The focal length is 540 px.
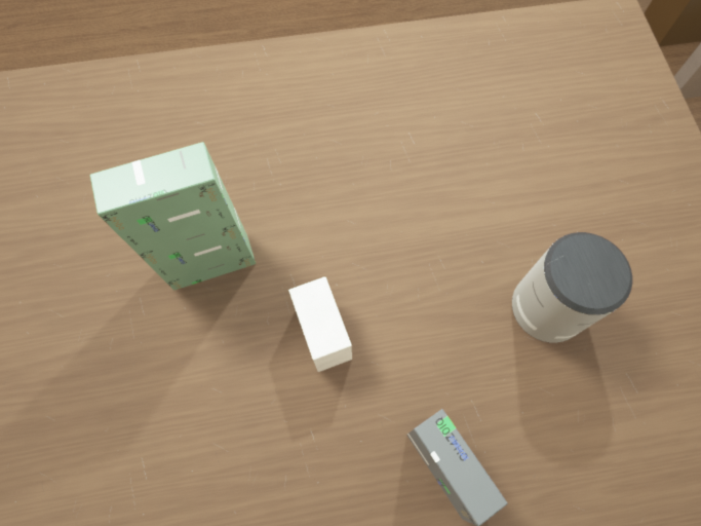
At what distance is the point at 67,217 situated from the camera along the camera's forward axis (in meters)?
0.590

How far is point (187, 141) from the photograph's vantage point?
62.4 centimetres

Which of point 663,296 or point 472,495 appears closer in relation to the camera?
point 472,495

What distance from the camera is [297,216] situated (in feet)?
1.926

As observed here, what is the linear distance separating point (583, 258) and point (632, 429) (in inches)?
7.24

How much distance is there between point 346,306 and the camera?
549 millimetres

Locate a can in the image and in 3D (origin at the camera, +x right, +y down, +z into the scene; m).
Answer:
(572, 287), at (0.183, 0.020, 0.438)

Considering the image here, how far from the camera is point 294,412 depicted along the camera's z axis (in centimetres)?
51.2

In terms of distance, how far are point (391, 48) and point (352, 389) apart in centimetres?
42.3

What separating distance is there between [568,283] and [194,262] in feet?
1.109

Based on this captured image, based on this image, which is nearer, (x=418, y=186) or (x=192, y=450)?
(x=192, y=450)

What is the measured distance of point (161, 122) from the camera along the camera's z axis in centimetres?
63.3

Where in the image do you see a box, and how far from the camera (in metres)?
(174, 216), 0.430 metres

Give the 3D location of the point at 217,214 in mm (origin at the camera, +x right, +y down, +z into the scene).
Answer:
(-111, -41, 449)

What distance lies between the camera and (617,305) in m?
0.434

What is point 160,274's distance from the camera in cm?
51.5

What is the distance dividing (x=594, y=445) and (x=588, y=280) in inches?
6.62

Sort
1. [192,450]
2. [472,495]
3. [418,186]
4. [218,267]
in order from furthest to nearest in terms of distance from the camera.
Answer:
[418,186] > [218,267] > [192,450] > [472,495]

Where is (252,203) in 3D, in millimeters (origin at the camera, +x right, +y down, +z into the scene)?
(-108, -65, 593)
